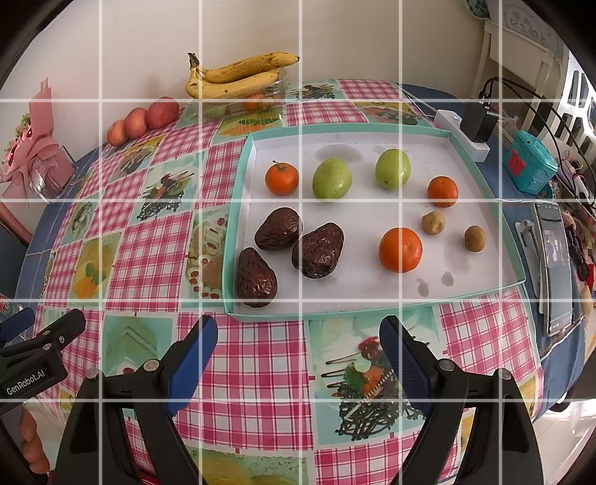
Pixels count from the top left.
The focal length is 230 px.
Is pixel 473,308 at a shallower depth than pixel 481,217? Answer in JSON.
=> {"value": true}
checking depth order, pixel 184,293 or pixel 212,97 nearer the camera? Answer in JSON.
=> {"value": "pixel 184,293"}
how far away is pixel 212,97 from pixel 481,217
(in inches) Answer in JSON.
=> {"value_in": 17.0}
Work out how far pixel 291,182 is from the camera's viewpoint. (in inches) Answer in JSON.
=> {"value_in": 8.7}
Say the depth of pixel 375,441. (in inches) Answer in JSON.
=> {"value_in": 4.9}
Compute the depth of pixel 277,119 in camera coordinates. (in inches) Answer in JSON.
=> {"value_in": 12.5}
